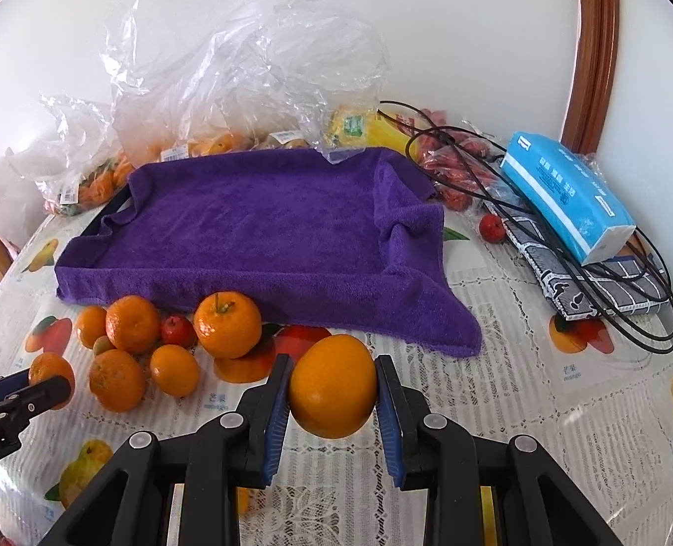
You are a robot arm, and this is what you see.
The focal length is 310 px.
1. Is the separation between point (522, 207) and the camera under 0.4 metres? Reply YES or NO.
YES
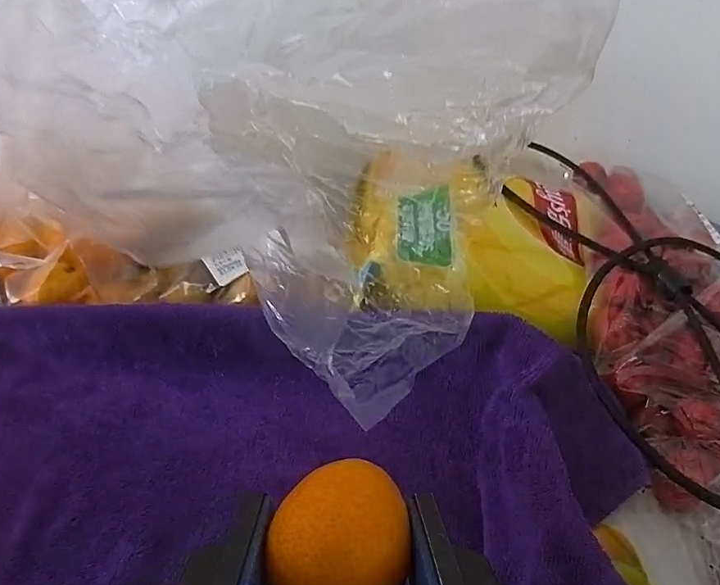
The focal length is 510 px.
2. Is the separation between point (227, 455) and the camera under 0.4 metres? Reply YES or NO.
YES
